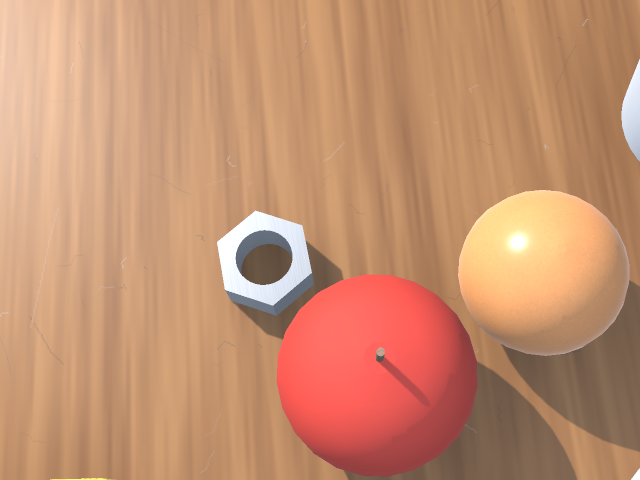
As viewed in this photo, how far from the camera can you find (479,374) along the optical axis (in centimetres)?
30.5

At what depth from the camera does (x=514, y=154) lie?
331 millimetres

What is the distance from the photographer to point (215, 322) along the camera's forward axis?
1.030ft

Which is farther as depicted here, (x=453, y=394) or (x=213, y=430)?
(x=213, y=430)

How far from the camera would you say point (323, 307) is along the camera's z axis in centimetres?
26.1

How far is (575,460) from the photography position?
0.965 feet

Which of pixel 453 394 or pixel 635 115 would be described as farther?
pixel 635 115

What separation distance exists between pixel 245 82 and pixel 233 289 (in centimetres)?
9.4

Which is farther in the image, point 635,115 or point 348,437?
point 635,115

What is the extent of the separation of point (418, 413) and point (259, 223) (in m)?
0.099

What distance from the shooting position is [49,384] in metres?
0.309

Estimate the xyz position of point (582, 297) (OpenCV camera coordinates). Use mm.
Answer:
(82, 18, 259)

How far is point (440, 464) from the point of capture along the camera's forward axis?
0.295 meters

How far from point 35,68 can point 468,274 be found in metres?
0.203

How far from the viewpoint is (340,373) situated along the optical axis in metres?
0.247

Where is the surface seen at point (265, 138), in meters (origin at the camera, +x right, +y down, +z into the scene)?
(-0.022, -0.041, 0.336)

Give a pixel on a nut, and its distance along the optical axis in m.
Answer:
(253,238), 0.312 m
